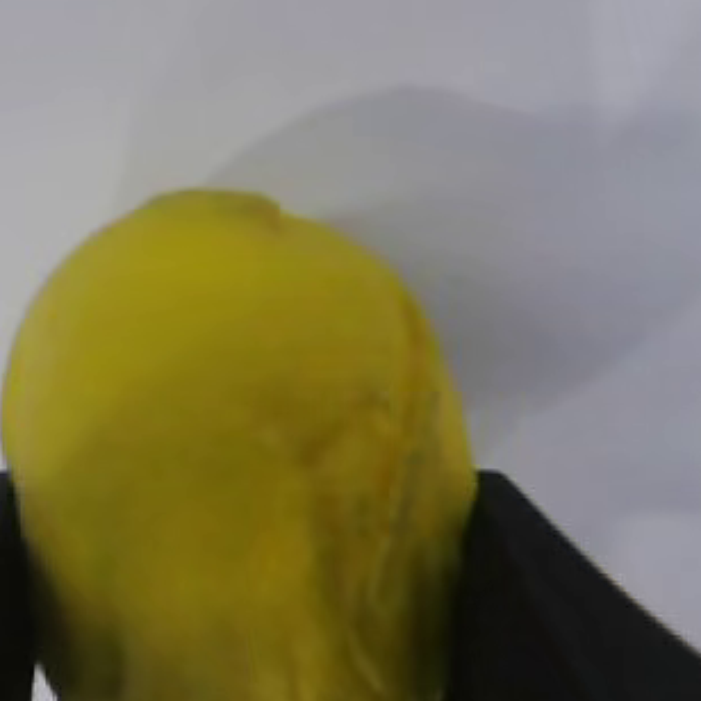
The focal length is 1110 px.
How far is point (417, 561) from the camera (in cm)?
10.5
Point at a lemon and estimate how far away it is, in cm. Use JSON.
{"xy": [235, 444], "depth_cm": 10.0}
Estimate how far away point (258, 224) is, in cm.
11.3
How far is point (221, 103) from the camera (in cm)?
13.4
